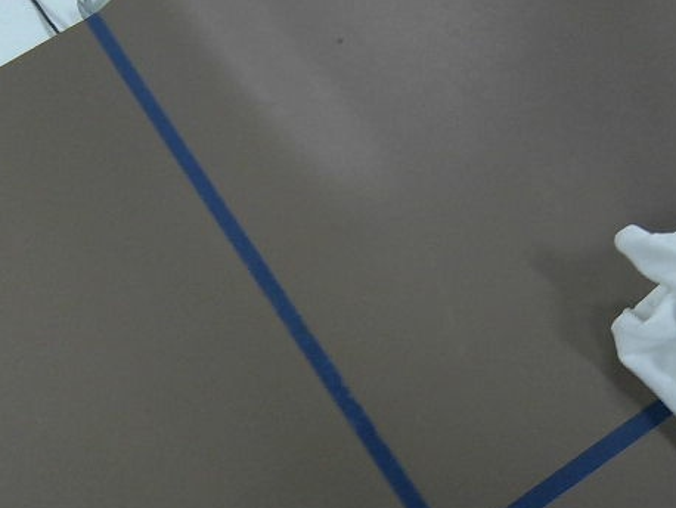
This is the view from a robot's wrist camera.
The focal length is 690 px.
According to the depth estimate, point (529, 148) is 39.0cm from the camera.
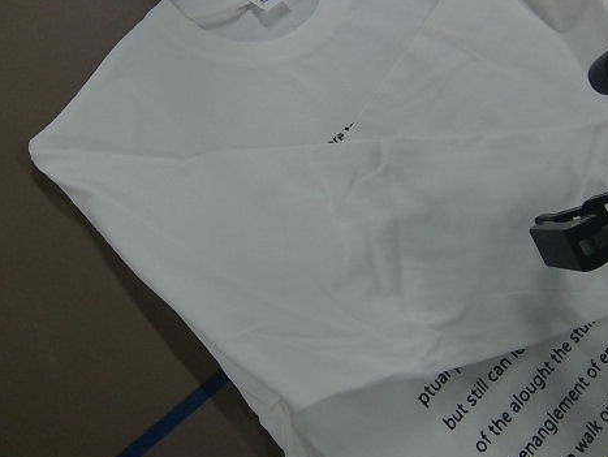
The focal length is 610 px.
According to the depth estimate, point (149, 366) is 39.8cm from the camera.
